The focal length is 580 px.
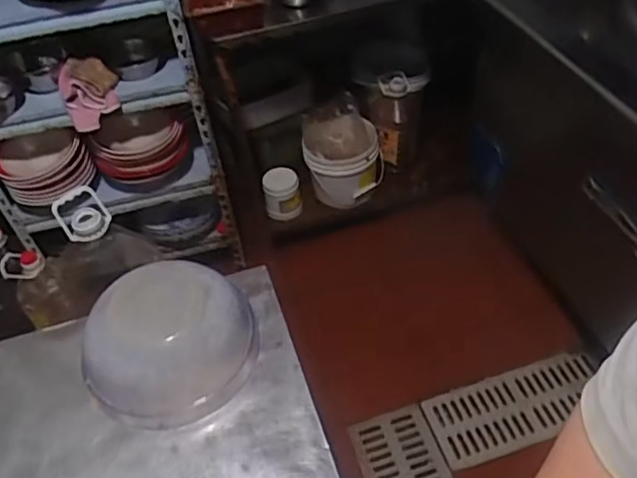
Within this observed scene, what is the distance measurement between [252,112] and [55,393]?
4.114 ft

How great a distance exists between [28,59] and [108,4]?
0.927 feet

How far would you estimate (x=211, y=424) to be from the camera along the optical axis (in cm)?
71.1

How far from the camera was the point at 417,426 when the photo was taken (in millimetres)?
1574

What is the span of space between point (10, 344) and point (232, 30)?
86.4 centimetres

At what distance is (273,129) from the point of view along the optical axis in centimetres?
193.8

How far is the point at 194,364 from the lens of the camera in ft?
2.313

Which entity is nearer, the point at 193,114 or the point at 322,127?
the point at 193,114

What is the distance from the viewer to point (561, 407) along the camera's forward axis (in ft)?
5.225

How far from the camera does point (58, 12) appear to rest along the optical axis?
1.326m

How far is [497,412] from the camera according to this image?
1608 millimetres

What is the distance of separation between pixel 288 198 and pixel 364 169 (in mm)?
276

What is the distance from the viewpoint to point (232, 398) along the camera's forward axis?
2.397ft

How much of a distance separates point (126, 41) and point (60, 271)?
683 mm

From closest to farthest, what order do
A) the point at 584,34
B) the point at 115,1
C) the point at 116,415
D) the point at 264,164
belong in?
the point at 116,415 → the point at 115,1 → the point at 584,34 → the point at 264,164

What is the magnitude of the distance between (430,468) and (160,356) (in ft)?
3.421

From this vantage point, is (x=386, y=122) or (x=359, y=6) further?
(x=386, y=122)

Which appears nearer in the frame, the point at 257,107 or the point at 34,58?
the point at 34,58

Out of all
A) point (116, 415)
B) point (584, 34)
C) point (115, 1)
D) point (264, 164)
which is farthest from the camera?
point (264, 164)

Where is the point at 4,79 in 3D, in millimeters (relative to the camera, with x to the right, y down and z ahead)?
(-775, -393, 1436)

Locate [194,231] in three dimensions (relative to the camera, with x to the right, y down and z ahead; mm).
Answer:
(-391, -24, 1836)

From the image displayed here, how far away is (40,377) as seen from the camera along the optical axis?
2.537 feet

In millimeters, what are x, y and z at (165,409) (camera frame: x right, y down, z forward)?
(-181, 202, 689)
